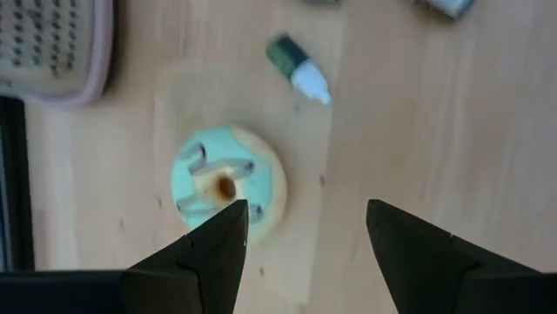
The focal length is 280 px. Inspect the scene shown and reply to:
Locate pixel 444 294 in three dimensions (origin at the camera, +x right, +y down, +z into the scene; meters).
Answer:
(0.037, 0.031, 0.064)

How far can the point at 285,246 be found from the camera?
0.20 m

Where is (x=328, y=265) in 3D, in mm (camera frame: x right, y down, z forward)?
(33, 72, 193)

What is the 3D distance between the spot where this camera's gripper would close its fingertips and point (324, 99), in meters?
0.08

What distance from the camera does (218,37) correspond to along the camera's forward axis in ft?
0.64

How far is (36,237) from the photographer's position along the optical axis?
298 mm

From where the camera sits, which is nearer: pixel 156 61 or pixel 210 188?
pixel 210 188

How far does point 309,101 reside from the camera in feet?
0.59

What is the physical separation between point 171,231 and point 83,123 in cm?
12.8

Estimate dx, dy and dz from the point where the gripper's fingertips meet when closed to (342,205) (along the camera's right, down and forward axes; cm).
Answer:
(3.0, 1.0, 7.4)

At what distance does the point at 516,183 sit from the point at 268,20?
17.3 cm

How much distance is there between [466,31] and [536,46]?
32mm

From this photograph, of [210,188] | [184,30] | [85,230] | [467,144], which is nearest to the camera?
[467,144]

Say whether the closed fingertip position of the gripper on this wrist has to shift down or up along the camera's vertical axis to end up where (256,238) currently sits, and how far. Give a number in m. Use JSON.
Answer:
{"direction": "down", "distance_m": 0.031}

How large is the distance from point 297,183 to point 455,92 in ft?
0.35

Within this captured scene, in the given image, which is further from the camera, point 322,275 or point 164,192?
point 164,192

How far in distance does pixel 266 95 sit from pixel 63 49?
0.14m

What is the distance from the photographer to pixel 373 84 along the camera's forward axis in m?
0.17

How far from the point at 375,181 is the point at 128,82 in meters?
0.20

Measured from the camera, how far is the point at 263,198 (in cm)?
17.1

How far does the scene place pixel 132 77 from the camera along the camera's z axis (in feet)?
0.74

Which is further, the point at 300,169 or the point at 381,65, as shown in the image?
the point at 300,169

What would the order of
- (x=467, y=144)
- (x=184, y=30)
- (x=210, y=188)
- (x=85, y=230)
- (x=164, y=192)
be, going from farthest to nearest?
(x=85, y=230), (x=164, y=192), (x=184, y=30), (x=210, y=188), (x=467, y=144)

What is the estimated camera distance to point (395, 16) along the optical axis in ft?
0.52

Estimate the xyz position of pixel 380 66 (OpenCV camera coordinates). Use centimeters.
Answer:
(5.8, -5.4, 16.4)

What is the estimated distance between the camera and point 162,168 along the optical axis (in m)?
0.23

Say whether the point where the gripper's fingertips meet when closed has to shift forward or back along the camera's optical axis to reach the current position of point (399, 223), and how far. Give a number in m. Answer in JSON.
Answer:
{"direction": "back", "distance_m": 0.027}
